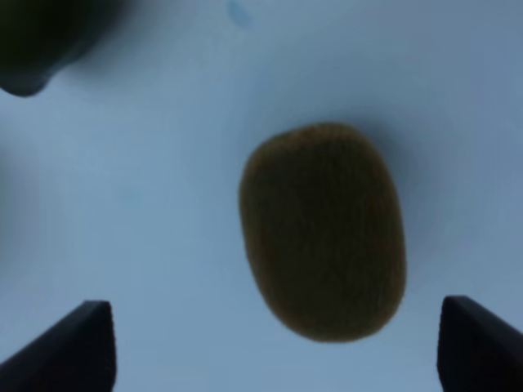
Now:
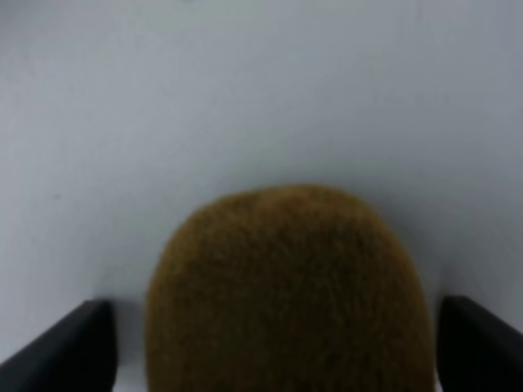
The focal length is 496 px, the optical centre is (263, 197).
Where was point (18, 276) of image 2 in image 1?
[159, 206]
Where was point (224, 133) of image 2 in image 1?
[266, 102]
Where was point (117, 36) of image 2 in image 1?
[196, 54]
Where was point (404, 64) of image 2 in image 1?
[372, 41]
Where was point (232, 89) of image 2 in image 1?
[267, 74]
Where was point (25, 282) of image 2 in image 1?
[163, 209]
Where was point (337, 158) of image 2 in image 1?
[339, 107]
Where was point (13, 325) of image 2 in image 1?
[159, 236]
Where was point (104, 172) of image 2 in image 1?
[199, 137]
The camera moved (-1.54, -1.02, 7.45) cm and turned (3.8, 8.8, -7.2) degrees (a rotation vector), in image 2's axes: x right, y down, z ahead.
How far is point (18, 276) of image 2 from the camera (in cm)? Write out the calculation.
Same point in image 1: (159, 206)
Lens distortion: small
Corrected for the turn = (159, 206) rotated by (-3.8, -8.8, 7.2) degrees = (73, 221)
Disparity in x = 73 − 18 = 55 px
Pixels from centre = 73 − 263 = -190 px
Depth = (focal length × move right − pixels from centre × move ahead) / disparity = (496 × (-1.54) − (-190) × 7.45) / 55 = (-763.84 − (-1415.5)) / 55 = 651.66 / 55 = 11.8 cm
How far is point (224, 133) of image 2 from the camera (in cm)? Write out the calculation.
Same point in image 1: (266, 102)
Lens distortion: small
Corrected for the turn = (266, 102) rotated by (-3.8, -8.8, 7.2) degrees = (200, 131)
Disparity in x = 200 − 224 = -24 px
Pixels from centre = 200 − 263 = -63 px
Depth = (focal length × move right − pixels from centre × move ahead) / disparity = (496 × (-1.54) − (-63) × 7.45) / (-24) = (-763.84 − (-469.35)) / (-24) = -294.49 / (-24) = 12.3 cm
